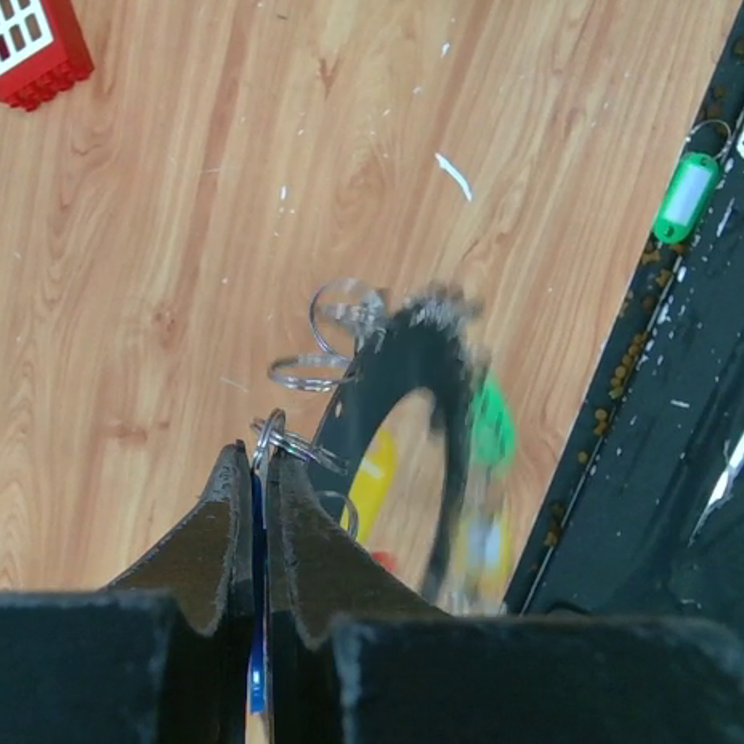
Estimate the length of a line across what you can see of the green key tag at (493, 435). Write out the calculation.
Actual span ≈ 5.6 cm
Edge pixels: (493, 377), (493, 467)
Span in the image = 467 − 377 = 90 px
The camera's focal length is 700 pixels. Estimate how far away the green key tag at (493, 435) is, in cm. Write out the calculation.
Depth = focal length × actual span ÷ span in the image = 700 × 5.6 ÷ 90 = 43.6 cm
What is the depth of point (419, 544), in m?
0.45
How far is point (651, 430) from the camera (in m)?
0.39
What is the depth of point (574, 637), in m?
0.03
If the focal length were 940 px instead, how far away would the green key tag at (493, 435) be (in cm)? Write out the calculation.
Depth = focal length × actual span ÷ span in the image = 940 × 5.6 ÷ 90 = 58.5 cm
